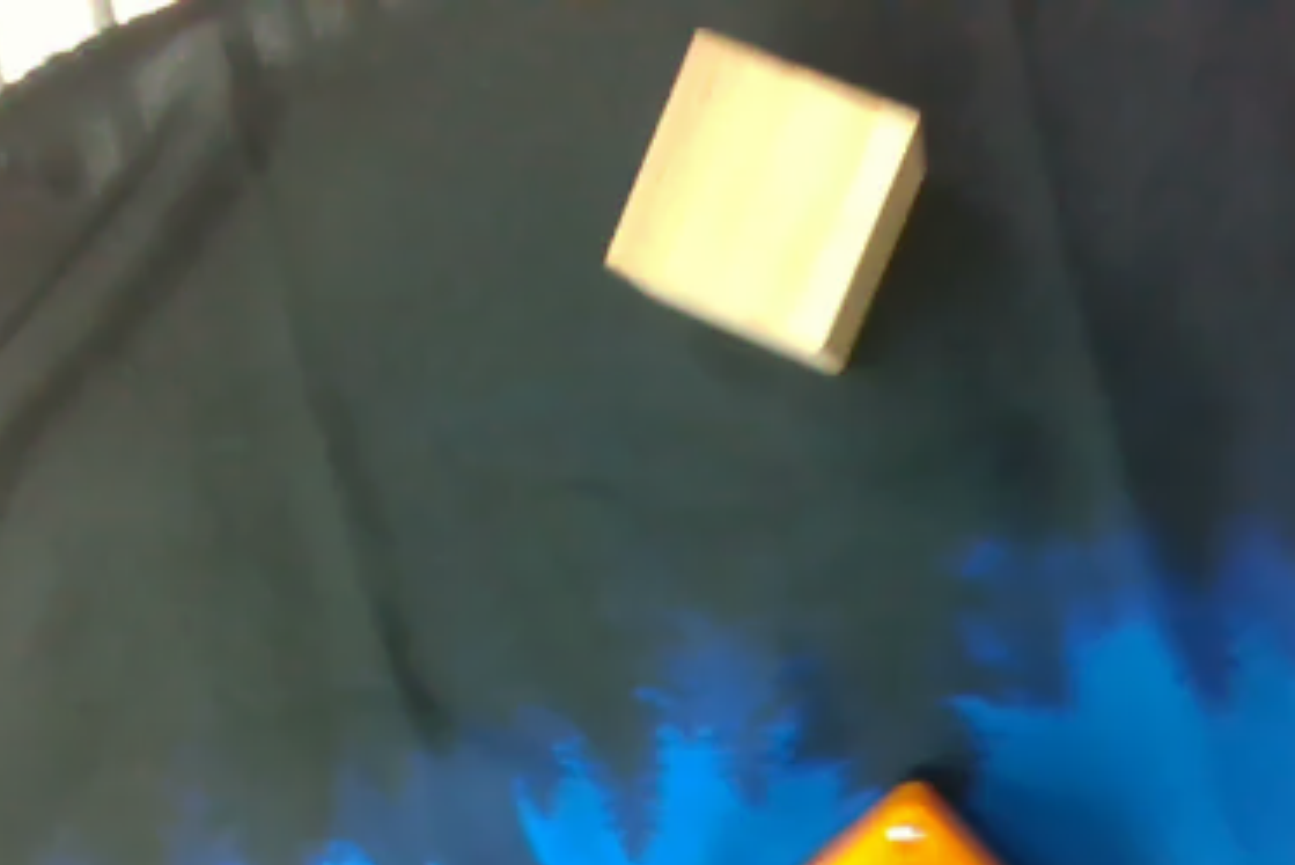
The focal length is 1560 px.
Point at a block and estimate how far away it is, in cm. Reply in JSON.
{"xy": [786, 168], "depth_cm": 35.3}
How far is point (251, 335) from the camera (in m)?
0.428
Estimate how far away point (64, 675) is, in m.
0.436
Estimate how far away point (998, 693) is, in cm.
40.8
